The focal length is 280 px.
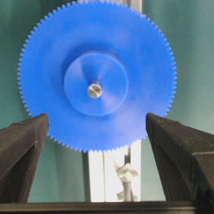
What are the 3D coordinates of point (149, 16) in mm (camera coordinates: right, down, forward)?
(45, -96, 300)

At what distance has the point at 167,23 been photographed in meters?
0.302

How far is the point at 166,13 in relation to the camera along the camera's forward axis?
299 mm

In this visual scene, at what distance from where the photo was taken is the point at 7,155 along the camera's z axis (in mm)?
110

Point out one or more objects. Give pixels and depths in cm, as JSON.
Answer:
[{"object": "shaft", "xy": [95, 90], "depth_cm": 24.7}]

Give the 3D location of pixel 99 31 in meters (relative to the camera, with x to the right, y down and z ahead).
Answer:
(-0.007, -0.069, 0.257)

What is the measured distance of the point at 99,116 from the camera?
28.3cm

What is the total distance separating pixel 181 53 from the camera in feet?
1.024

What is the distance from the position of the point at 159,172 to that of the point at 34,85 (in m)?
0.174

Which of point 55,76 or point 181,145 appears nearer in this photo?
point 181,145

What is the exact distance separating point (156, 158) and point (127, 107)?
0.138 meters

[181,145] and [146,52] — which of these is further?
[146,52]

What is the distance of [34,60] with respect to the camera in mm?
267

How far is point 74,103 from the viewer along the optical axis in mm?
268

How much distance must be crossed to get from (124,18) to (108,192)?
20.6cm

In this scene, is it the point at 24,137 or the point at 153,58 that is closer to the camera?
the point at 24,137

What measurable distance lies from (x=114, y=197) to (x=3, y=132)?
0.248 m

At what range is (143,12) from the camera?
0.299m
